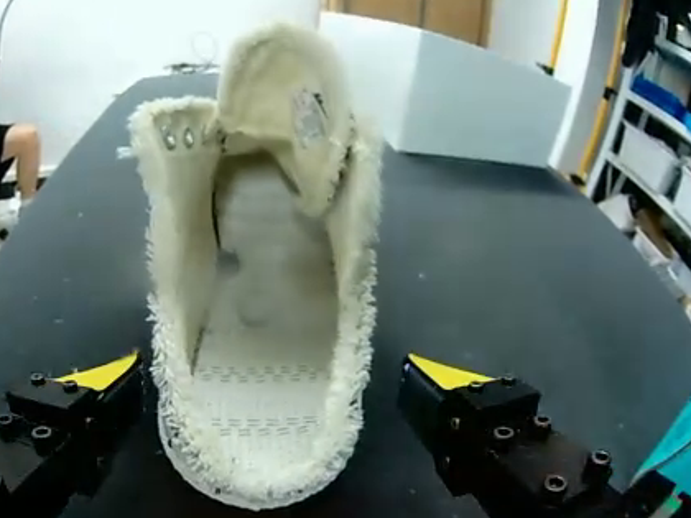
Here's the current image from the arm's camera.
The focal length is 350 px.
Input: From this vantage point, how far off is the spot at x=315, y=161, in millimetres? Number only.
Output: 161
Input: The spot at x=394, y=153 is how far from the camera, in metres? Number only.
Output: 0.376
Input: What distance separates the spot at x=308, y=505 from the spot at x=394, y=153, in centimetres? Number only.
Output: 34.7
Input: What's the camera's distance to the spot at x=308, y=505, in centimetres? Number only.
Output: 10.8
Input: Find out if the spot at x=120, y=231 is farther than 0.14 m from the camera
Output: yes
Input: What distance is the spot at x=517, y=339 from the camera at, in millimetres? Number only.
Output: 197
